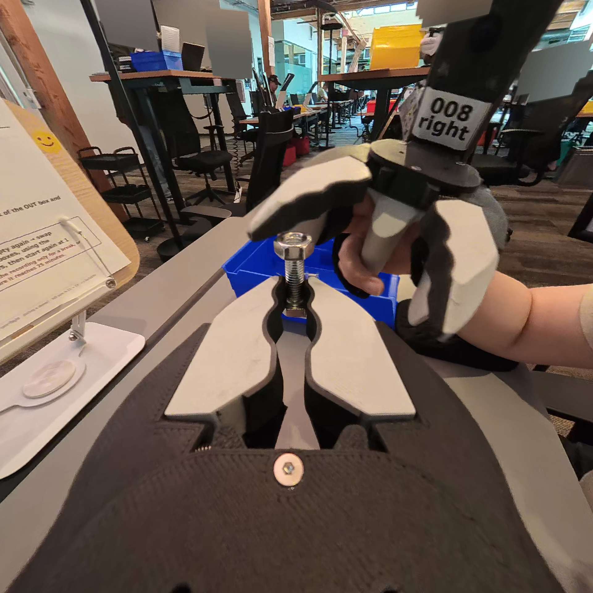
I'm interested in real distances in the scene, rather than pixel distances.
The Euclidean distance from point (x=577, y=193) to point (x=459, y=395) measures 164 inches.
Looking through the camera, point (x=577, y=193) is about 113 inches away.
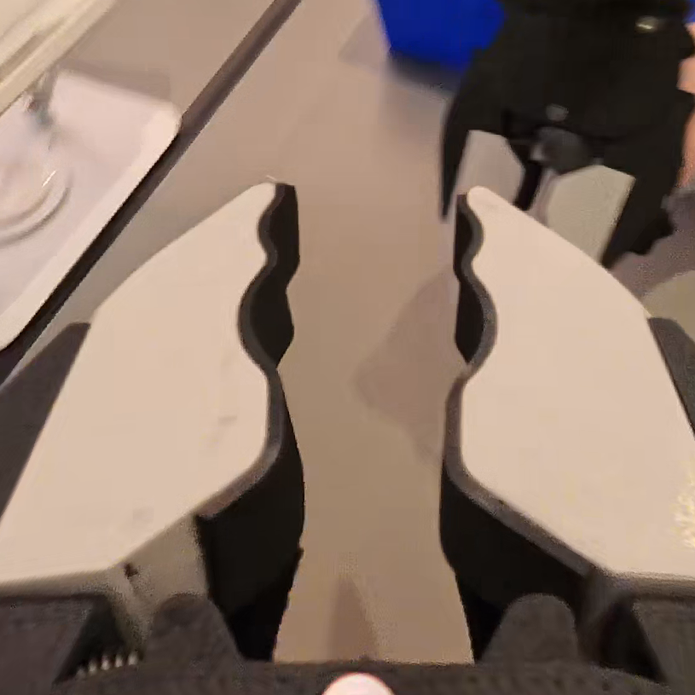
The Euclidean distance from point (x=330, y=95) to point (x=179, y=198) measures 5 inches.
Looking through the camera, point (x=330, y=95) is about 20 inches away.
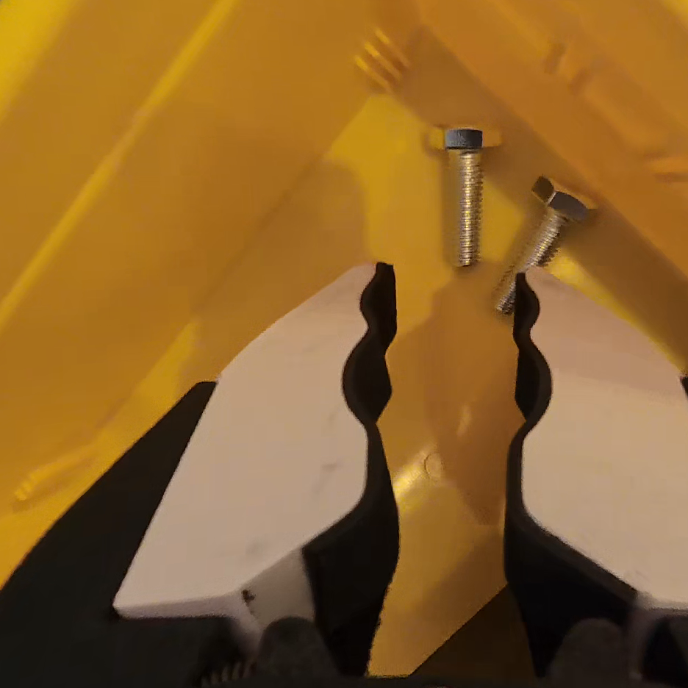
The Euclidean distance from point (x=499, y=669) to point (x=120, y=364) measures 5 inches.
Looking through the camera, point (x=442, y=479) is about 7 inches away.
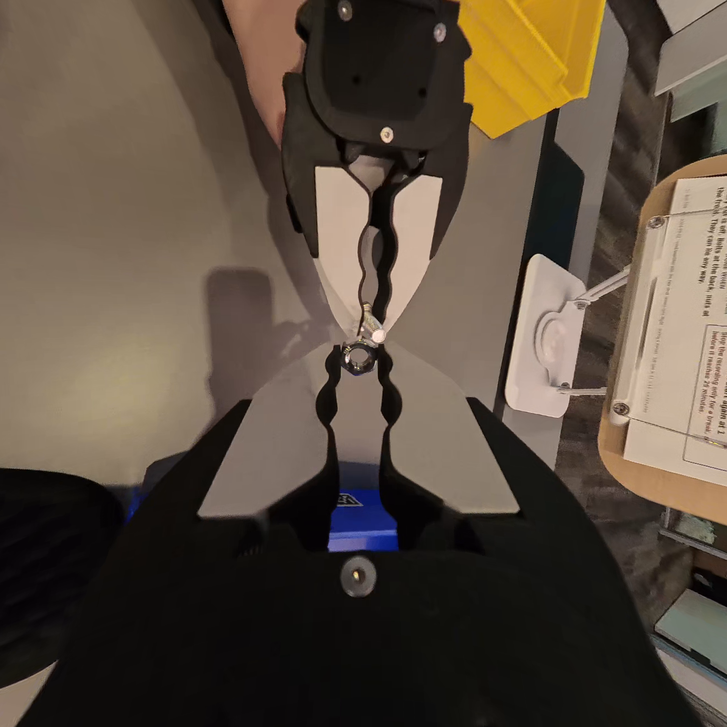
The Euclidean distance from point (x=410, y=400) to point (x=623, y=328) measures 14 inches.
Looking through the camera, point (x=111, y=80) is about 8 inches away.
